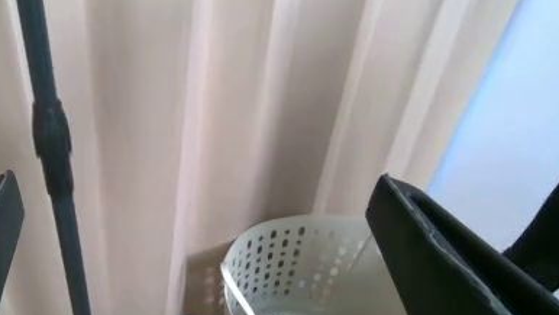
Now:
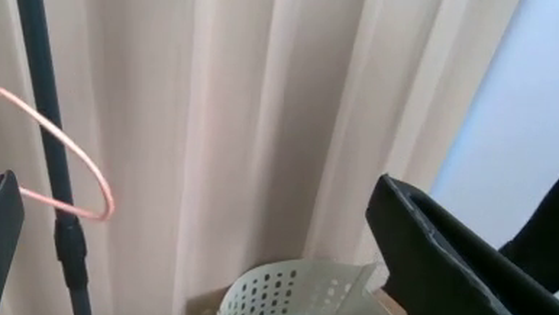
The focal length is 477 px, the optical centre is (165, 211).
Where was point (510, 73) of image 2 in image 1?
[543, 3]
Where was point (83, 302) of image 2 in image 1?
[69, 216]
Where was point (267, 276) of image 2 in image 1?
[273, 233]
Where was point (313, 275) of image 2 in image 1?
[323, 232]
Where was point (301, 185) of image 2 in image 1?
[313, 126]
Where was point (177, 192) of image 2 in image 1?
[178, 119]
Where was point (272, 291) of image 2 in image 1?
[279, 250]
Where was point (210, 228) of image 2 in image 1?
[214, 172]
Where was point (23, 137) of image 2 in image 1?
[1, 30]
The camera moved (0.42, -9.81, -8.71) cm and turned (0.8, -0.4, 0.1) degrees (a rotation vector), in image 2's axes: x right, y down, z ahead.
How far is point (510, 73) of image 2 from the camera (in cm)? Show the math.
Same point in image 1: (543, 3)
Lens distortion: small
Without the rotation = (543, 3) rotated by (-0.8, 0.4, -0.1) degrees = (546, 9)
Shift in y = 9 − 73 = -64 px
Pixels from centre = 9 − 211 = -202 px
Depth = (focal length × move down − pixels from centre × move ahead) ÷ shift = (477 × (-9.81) − (-202) × (-8.71)) ÷ (-64) = (-4679.37 − 1759.42) ÷ (-64) = -6438.79 ÷ (-64) = 100.6 cm
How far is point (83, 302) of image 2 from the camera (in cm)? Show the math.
Same point in image 1: (69, 216)
Lens distortion: small
Without the rotation = (69, 216) rotated by (-0.8, 0.4, -0.1) degrees = (72, 223)
Shift in y = 223 − 302 = -79 px
Pixels from centre = 223 − 211 = 12 px
Depth = (focal length × move down − pixels from centre × move ahead) ÷ shift = (477 × (-9.81) − 12 × (-8.71)) ÷ (-79) = (-4679.37 − (-104.52)) ÷ (-79) = -4574.85 ÷ (-79) = 57.9 cm
